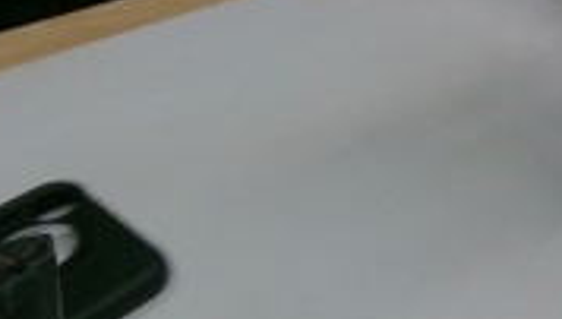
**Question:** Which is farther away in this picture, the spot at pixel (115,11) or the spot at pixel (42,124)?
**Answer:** The spot at pixel (115,11) is the farther one.

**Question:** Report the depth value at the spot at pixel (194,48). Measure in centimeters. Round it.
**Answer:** 40 cm from the camera.

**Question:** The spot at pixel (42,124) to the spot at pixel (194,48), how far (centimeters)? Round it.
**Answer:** About 10 cm apart.

